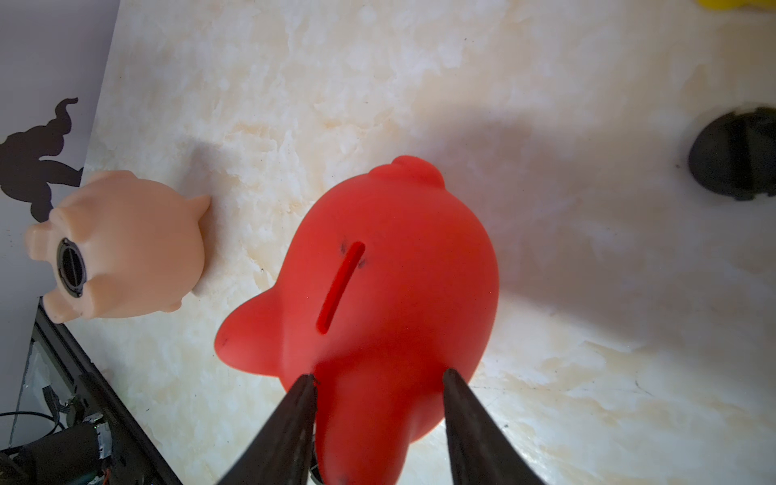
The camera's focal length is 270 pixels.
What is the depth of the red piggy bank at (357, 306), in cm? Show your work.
Actual span ≈ 7.0 cm
Edges: (287, 253), (442, 372)
Span in the image = √((442 − 287)² + (372 − 253)²) = 195 px
Depth = focal length × actual span / span in the image = 270 × 7.0 / 195 = 9.7 cm
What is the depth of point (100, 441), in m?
0.314
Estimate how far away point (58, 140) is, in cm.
44.3
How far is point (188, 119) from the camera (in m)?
0.317
